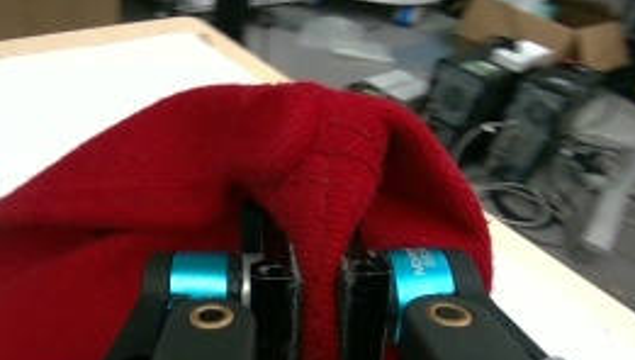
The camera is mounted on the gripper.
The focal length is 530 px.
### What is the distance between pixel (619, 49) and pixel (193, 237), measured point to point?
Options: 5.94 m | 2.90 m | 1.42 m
2.90 m

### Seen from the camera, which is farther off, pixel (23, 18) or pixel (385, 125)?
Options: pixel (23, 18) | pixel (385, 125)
pixel (23, 18)

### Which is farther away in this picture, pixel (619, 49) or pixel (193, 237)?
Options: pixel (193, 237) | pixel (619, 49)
pixel (619, 49)

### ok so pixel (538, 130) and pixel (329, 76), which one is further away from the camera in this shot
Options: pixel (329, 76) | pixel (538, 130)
pixel (329, 76)

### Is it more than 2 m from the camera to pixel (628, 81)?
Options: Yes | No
Yes

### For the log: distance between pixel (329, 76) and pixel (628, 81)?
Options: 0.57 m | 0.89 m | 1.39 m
1.39 m

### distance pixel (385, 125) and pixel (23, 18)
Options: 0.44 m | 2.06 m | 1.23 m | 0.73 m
2.06 m

